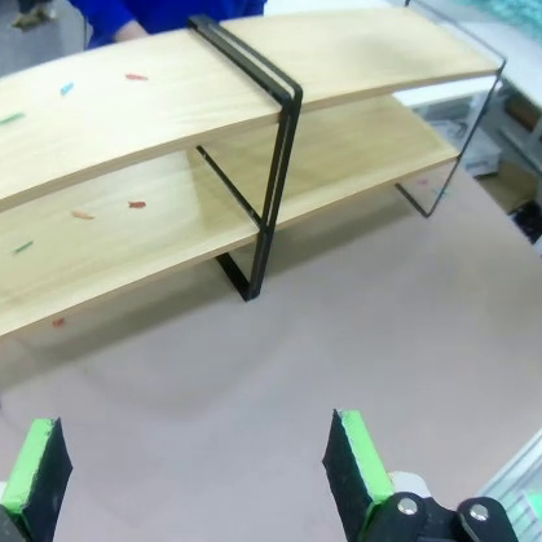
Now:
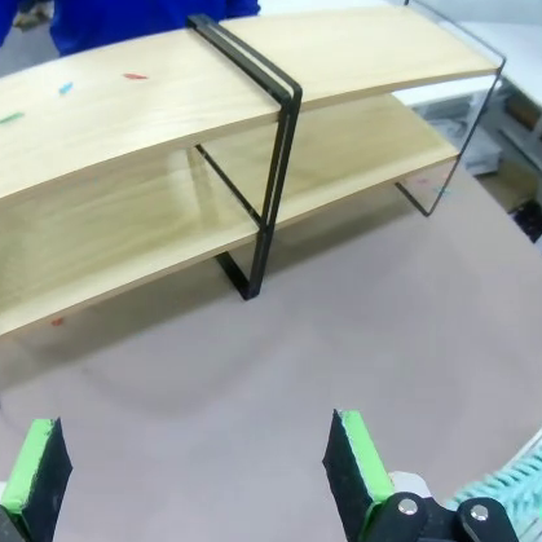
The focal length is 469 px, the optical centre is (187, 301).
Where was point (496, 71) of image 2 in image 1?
[496, 72]
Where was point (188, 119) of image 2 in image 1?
[189, 120]
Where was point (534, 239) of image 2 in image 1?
[533, 241]
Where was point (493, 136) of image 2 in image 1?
[493, 137]
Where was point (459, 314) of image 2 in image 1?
[459, 315]
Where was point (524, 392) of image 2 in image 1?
[524, 393]
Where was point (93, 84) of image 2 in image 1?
[95, 85]
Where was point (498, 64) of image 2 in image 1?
[498, 65]
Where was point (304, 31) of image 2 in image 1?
[305, 32]
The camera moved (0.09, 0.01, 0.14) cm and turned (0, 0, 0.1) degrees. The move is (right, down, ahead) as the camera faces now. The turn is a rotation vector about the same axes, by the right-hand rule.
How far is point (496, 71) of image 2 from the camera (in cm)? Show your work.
Same point in image 1: (496, 72)
Lens distortion: too large to triangulate
Estimated depth ≈ 51.7 cm
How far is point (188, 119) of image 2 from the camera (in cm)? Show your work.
Same point in image 1: (189, 120)
Lens distortion: too large to triangulate
Estimated depth ≈ 40.9 cm
